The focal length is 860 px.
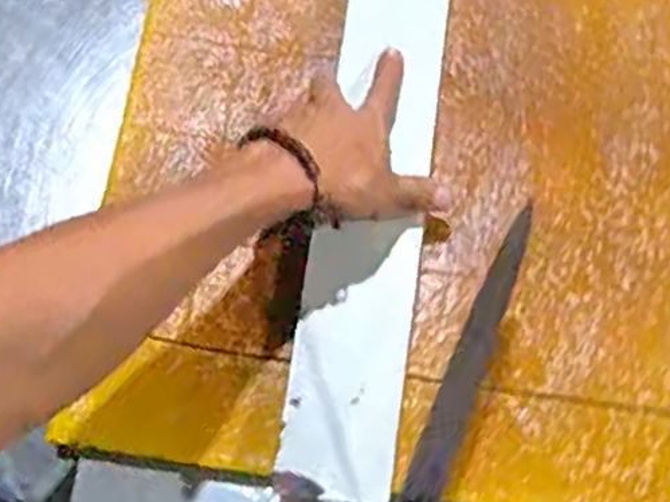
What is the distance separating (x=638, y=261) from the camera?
57.4 centimetres

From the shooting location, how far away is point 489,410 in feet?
1.82

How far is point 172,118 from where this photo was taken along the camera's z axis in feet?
1.98

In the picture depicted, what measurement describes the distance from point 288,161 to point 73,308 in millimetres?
136

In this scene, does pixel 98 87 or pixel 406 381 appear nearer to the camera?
pixel 406 381

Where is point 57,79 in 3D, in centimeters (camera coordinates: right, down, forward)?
(-20.8, -12.9, 64.1)

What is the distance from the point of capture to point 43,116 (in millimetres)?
635

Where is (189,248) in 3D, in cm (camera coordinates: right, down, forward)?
(-6.8, -0.1, 40.3)

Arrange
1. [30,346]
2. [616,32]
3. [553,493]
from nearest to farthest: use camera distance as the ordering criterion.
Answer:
[30,346] → [553,493] → [616,32]

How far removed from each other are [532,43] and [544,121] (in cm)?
6.0

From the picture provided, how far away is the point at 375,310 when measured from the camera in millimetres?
552

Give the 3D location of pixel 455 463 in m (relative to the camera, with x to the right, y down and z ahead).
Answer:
(0.077, 0.134, 0.550)

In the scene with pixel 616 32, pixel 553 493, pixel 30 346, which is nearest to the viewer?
pixel 30 346

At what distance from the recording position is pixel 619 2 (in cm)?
61.1

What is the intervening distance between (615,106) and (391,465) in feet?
0.96

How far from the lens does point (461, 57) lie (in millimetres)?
608

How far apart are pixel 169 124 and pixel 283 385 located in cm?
20.1

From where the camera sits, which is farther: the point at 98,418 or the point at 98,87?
the point at 98,87

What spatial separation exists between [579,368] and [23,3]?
489mm

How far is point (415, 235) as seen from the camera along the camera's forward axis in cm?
56.2

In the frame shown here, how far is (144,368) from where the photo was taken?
564 mm

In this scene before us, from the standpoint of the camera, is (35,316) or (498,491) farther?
(498,491)

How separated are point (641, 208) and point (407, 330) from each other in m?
0.18
